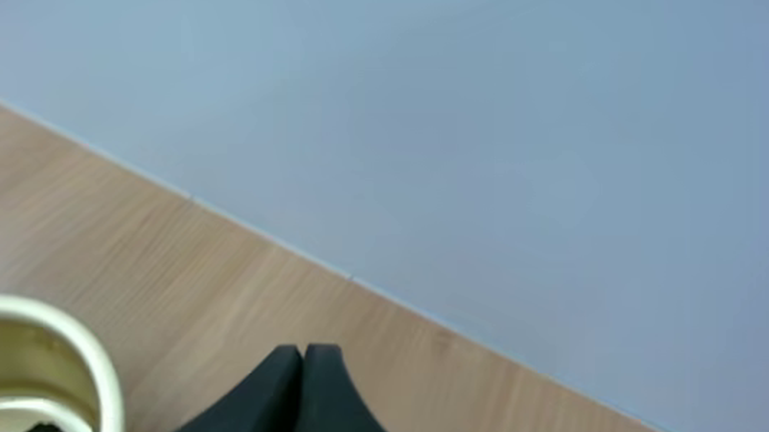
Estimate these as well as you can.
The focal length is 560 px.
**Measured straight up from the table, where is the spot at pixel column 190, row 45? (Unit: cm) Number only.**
13.6

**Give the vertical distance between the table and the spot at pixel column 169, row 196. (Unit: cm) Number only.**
0.0

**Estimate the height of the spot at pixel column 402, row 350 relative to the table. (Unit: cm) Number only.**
0.0

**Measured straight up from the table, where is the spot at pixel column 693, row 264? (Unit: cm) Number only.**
12.9

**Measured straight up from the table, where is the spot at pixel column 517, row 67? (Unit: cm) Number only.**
19.0

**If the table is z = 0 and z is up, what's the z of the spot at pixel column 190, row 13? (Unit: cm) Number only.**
15.7

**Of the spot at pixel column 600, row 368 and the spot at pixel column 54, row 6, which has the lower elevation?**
spot at pixel column 600, row 368

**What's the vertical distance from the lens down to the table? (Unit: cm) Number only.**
30.6

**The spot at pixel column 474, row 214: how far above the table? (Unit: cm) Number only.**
10.4

